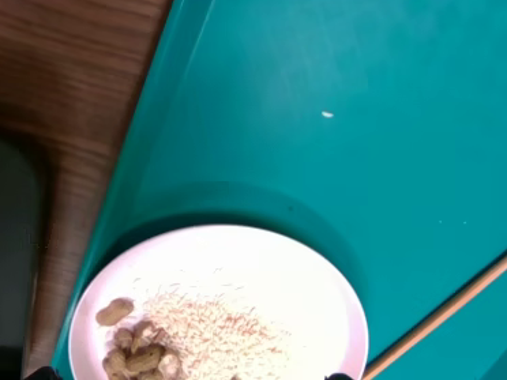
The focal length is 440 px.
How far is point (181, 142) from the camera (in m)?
0.24
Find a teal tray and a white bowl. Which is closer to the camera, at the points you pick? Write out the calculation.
Teal tray: at (376, 121), depth ~ 23.5 cm
White bowl: at (255, 258), depth ~ 26.0 cm
Comparison: 23.5 < 26.0
Closer: teal tray
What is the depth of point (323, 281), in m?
0.26
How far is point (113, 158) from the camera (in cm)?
24.7
